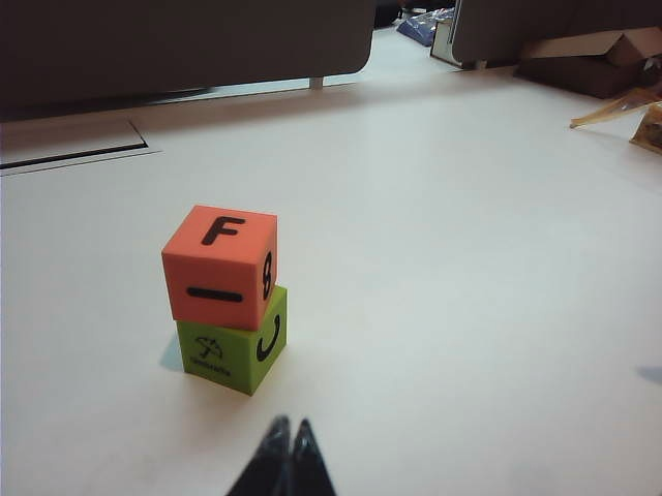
tool tip to the green cube along axis	151 mm
lateral correction for the green cube	Left
